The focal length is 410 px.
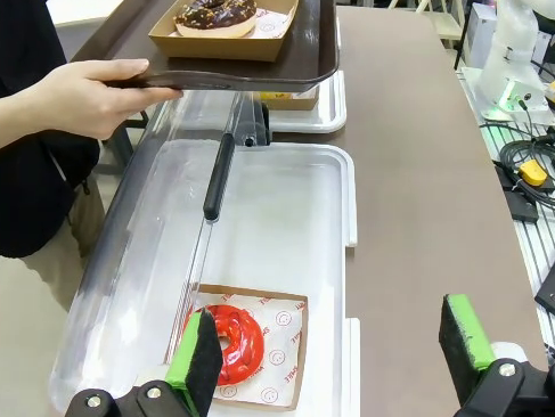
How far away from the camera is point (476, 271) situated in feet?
1.631

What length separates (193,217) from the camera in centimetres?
56.1

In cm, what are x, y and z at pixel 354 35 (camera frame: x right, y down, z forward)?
(17.9, -40.1, 89.3)

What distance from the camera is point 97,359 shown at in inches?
16.68

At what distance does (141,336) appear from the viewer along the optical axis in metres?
0.450

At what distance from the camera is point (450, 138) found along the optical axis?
662 millimetres

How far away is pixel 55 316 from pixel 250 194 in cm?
125.6

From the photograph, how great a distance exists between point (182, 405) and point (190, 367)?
2.0 cm

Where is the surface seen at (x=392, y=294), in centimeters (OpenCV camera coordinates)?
(14.0, 10.6, 48.5)

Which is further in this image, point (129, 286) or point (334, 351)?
point (129, 286)

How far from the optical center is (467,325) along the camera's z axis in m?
0.111

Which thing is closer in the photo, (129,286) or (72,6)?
(129,286)

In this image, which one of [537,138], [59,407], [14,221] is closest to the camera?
[59,407]

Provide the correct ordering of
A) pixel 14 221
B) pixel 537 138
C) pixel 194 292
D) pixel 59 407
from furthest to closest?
pixel 537 138, pixel 14 221, pixel 194 292, pixel 59 407

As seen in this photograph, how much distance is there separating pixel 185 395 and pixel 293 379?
0.341 metres

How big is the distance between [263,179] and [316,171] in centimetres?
7.9

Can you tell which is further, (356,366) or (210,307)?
(210,307)

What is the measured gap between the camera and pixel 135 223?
0.545 meters

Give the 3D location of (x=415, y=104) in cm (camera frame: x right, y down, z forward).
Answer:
(25.7, -19.3, 72.4)

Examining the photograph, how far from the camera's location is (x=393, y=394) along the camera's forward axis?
40.6 cm

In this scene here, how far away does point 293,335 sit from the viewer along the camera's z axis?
0.447m

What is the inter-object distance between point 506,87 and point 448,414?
32.03 inches

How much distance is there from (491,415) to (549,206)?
810 millimetres
